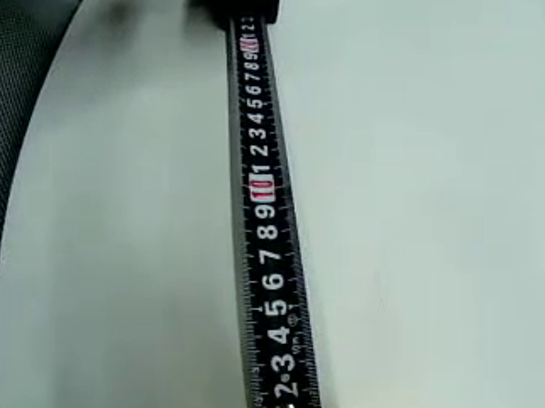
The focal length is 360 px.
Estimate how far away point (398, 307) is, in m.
0.136
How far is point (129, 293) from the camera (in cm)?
14.6
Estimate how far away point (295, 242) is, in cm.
13.9
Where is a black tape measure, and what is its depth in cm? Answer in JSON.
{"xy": [276, 332], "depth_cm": 12.6}
